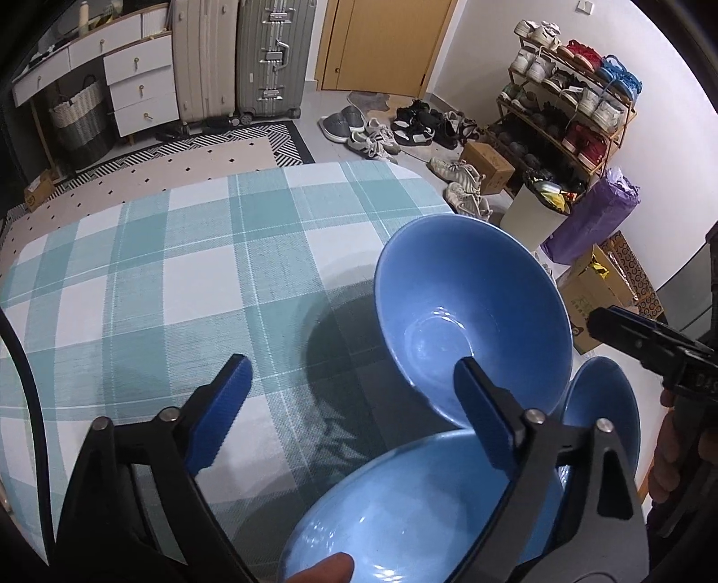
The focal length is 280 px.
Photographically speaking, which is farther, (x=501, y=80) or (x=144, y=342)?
(x=501, y=80)

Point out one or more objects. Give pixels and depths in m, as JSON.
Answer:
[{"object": "checked tablecloth", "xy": [179, 278], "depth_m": 0.249}]

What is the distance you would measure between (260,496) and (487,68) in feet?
8.83

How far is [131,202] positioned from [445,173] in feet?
5.19

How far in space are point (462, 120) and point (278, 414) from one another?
235.7 centimetres

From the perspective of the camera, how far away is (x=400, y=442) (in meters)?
0.21

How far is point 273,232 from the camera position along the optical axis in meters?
0.30

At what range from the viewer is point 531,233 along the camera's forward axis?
47.25 inches

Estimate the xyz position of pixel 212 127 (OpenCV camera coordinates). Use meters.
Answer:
(-0.843, -0.917, 1.330)

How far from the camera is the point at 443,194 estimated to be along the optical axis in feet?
4.64

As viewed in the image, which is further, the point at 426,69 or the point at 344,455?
the point at 426,69

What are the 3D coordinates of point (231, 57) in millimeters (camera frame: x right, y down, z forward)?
(-653, -1210, 1032)

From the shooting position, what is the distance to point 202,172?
1153 mm

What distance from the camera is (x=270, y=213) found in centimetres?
32.1

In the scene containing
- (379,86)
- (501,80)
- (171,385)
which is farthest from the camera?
(379,86)

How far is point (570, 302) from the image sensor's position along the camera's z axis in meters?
1.00

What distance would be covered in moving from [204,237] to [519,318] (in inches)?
13.61

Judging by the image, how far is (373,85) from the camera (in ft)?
6.79
